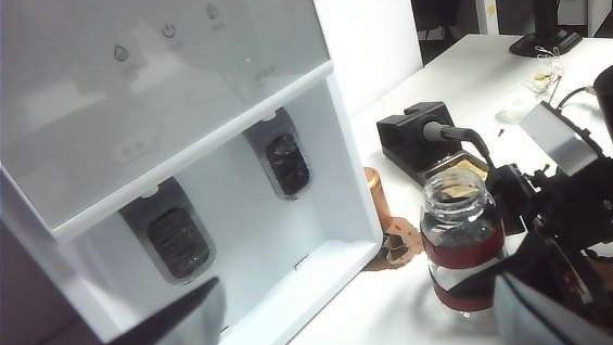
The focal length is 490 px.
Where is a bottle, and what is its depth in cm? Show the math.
Location: (461, 227)
Edge pixels: (428, 254), (504, 237)
Apparent size = √((504 - 428)² + (254 - 237)²) = 78 px
Actual size ≈ 5.8 cm
Depth = focal length × actual size / apparent size = 490 × 5.8 / 78 = 36.4 cm
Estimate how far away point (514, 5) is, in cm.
144.4
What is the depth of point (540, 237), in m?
0.351
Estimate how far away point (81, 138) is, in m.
0.279
